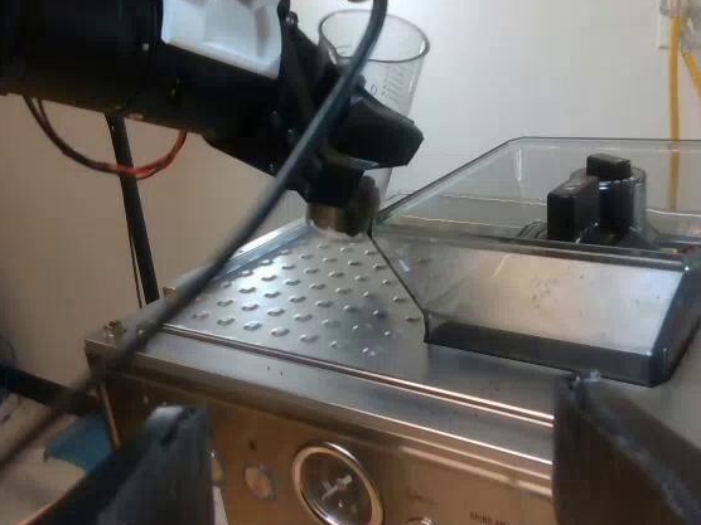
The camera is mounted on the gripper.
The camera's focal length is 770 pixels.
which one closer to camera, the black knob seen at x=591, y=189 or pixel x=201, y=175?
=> black knob seen at x=591, y=189
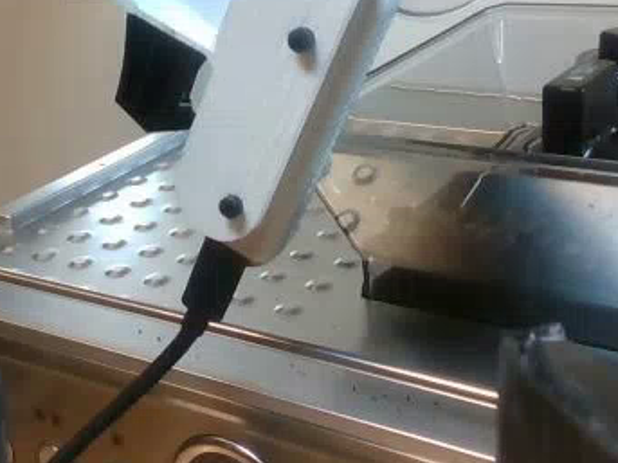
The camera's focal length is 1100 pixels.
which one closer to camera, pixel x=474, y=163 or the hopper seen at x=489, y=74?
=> pixel x=474, y=163
